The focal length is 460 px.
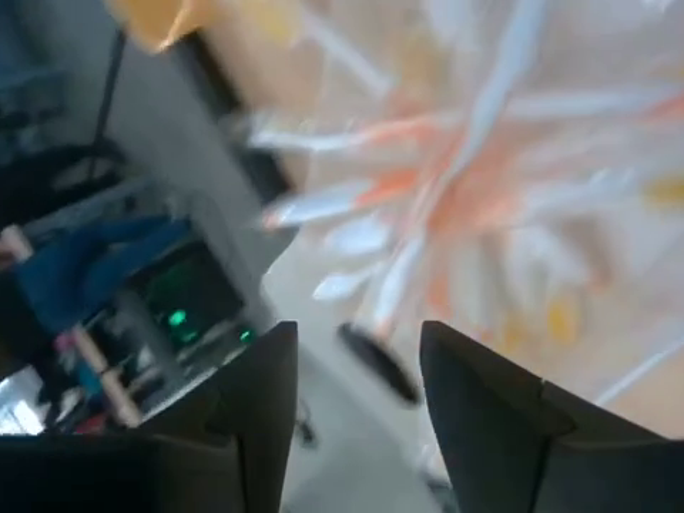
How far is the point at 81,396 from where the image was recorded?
2.71m

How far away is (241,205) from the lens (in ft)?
7.44

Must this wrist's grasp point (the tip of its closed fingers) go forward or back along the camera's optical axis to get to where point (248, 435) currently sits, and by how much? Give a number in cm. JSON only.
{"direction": "back", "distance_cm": 5.2}

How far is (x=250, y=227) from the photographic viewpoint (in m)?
2.32

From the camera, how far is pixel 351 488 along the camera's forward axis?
121.83 inches

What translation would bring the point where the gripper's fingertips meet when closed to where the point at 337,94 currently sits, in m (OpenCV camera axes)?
(-0.008, -0.079, 0.059)

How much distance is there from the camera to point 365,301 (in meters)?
0.21

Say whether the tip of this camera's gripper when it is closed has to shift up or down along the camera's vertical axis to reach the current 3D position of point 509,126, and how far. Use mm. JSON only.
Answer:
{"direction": "up", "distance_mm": 65}

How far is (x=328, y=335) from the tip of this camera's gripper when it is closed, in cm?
13.5

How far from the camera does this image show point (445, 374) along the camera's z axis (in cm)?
9.0

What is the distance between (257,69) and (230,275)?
8.515 feet

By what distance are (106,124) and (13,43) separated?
93.5 centimetres

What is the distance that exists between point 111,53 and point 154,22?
2694 mm

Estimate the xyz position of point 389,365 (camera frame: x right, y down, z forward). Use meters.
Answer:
(0.023, 0.054, 0.229)

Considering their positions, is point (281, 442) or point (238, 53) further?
point (238, 53)

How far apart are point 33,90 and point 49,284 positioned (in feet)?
5.90

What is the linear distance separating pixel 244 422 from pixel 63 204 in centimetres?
348.7

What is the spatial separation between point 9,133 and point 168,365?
226.2 centimetres

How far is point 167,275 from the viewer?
2673 millimetres

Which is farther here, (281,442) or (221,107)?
(221,107)

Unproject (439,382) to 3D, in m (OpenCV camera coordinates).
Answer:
(0.019, 0.025, 0.093)

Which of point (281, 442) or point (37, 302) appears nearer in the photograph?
point (281, 442)

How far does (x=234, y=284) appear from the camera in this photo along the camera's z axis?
2.81 meters

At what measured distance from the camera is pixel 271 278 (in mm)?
236

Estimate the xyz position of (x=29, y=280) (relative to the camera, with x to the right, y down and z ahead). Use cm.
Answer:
(-144.7, 10.9, 206.2)

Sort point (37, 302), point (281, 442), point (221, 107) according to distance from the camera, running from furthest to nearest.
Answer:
point (37, 302)
point (221, 107)
point (281, 442)

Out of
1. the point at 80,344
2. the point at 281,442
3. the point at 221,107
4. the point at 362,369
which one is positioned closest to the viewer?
the point at 281,442
